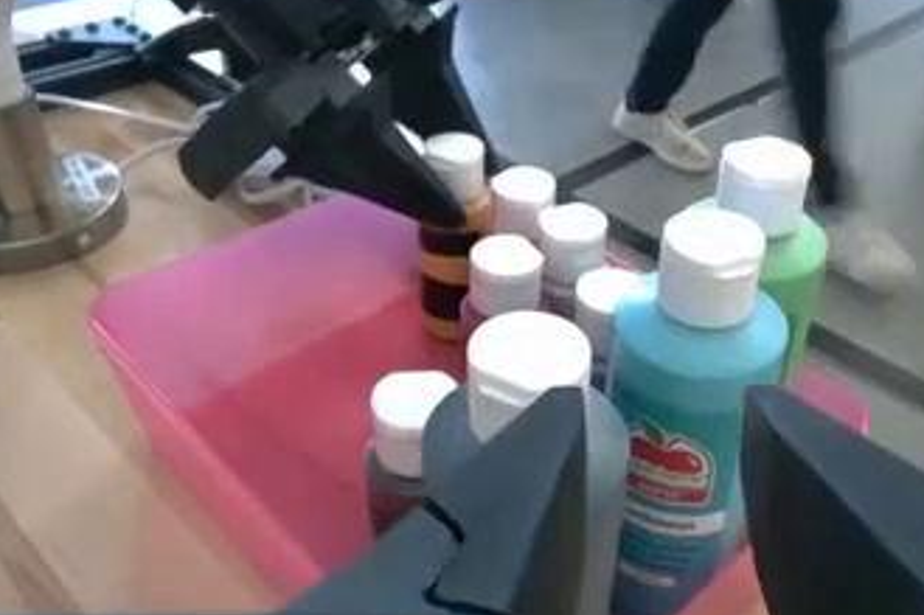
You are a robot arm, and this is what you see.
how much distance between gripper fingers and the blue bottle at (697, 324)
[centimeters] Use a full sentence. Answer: Distance from the claw tips to the blue bottle at (697, 324) is estimated at 13.8 centimeters.
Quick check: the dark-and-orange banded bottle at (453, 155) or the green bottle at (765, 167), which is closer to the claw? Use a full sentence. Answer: Of the dark-and-orange banded bottle at (453, 155) and the green bottle at (765, 167), the one the claw is nearest to is the green bottle.
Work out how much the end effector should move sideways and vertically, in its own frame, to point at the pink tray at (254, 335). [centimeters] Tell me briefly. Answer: It's 16.4 centimeters to the left and 11.4 centimeters down.
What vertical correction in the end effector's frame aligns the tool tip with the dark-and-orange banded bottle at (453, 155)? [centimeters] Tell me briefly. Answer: The gripper should go 3.8 centimeters down.
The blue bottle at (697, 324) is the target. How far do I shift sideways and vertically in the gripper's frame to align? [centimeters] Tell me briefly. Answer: It's 1.6 centimeters to the right and 4.3 centimeters down.
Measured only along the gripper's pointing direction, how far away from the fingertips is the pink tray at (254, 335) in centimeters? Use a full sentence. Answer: The forward distance from the fingertips along the approach axis to the pink tray is 27.7 centimeters.
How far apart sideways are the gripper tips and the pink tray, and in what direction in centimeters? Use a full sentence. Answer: The arm's lateral step to align the jaws with the pink tray is 16.4 centimeters to the left.
